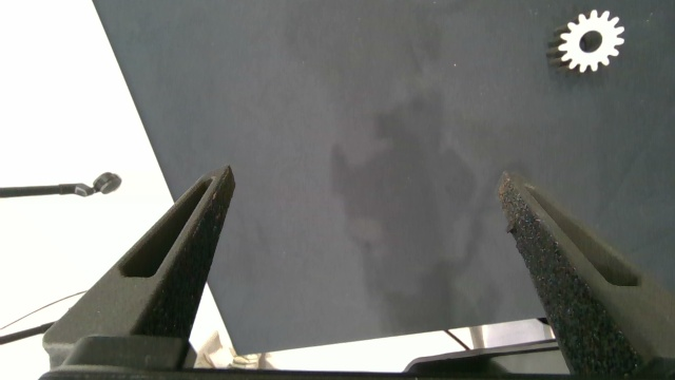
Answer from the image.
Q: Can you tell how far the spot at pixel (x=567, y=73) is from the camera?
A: Estimated at 0.277 m.
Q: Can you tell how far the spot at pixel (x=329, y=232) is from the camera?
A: Estimated at 0.355 m.
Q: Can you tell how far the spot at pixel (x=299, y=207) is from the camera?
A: Estimated at 0.353 m.
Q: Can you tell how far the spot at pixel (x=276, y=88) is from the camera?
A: Estimated at 0.325 m.
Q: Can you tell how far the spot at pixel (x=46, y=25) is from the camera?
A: Estimated at 0.354 m.
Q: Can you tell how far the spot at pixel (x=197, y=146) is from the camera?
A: Estimated at 0.356 m.
